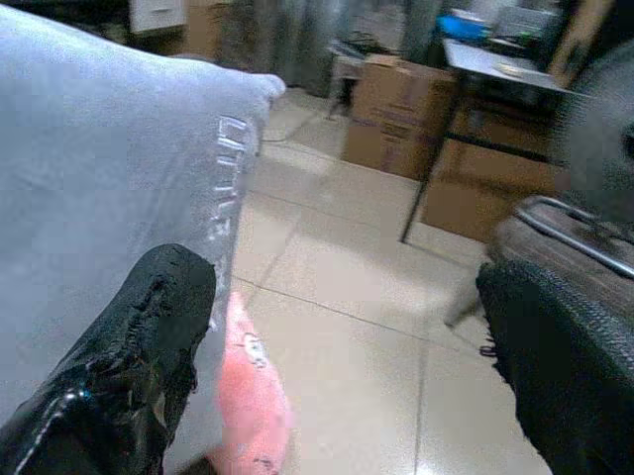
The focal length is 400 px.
Q1. Find a pillow and give the pixel.
A1. 100,178

Q2. Is the surface at 330,406 at less than 40 cm from the camera? True or false?
A2. False

Q3. Can you tell how far the surface at 568,180 is from the camera, in centimeters? Digits only.
A3. 105.8

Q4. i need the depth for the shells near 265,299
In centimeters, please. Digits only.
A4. Not in view

